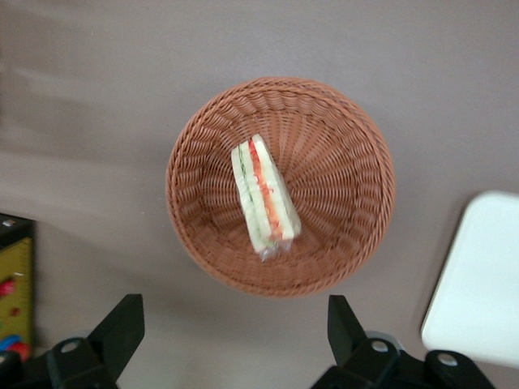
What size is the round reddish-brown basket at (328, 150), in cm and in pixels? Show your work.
Physical span ≈ 28.9 cm
Opposite edges: (166, 186), (393, 186)
Span in the image = 393 - 166 = 227 px
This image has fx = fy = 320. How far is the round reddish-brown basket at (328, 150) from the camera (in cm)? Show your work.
Distance from the camera = focal length · physical span / span in the image = 320 · 28.9 / 227 = 40.7 cm
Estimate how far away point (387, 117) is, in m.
0.42
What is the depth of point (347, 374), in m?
0.09
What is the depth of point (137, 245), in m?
0.50
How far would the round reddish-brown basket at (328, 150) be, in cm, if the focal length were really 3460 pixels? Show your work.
Distance from the camera = focal length · physical span / span in the image = 3460 · 28.9 / 227 = 440.5 cm
